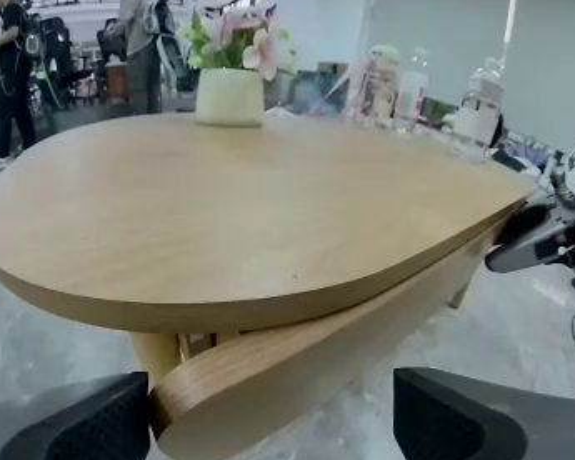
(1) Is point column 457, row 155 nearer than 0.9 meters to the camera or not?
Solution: Yep
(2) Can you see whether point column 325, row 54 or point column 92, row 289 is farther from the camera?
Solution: Point column 325, row 54
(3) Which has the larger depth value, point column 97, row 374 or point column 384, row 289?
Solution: Point column 97, row 374
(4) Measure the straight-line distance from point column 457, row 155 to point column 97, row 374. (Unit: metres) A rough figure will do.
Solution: About 0.86 meters
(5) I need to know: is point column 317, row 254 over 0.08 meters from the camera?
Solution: Yep
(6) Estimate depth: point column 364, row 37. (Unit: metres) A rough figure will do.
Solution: About 2.80 meters
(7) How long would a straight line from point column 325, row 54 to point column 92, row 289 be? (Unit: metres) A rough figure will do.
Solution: About 4.04 meters
